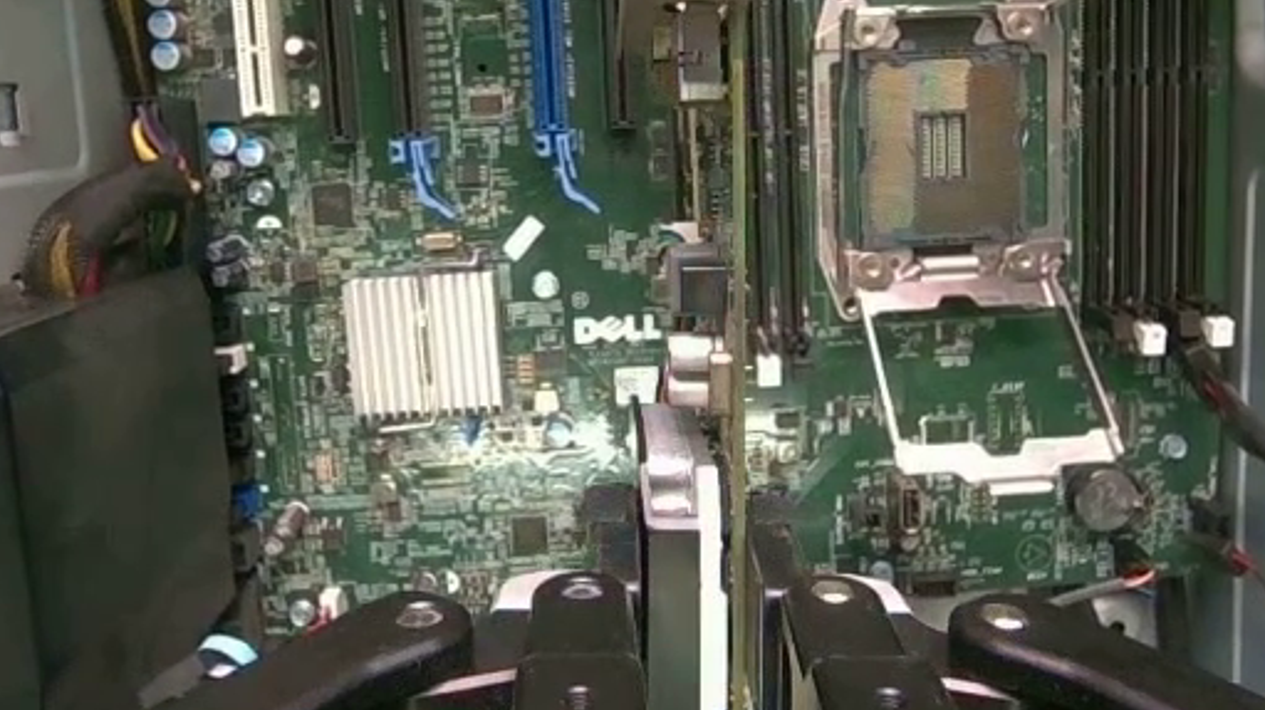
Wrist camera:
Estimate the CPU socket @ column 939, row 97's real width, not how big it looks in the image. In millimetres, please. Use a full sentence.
To grasp the CPU socket @ column 939, row 97, the gripper must open about 76 mm.
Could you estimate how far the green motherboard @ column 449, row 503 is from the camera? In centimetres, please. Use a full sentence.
The green motherboard @ column 449, row 503 sits 30.1 cm from the camera.
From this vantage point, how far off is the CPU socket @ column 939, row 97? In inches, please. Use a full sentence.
The CPU socket @ column 939, row 97 appears at a camera distance of 11.5 in.
